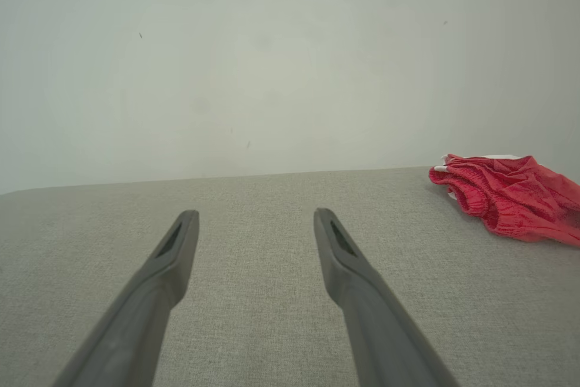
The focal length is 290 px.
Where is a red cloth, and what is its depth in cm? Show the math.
Position in the image: (532, 207)
Endpoints: (531, 241), (541, 166)
Span in the image = sqrt((541 - 531)^2 + (241 - 166)^2) = 76 px
Real span: about 7.1 cm
Depth = focal length * real span / span in the image = 290 * 7.1 / 76 = 27.1 cm
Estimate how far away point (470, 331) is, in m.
0.199
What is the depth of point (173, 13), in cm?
53.9
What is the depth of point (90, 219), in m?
0.391
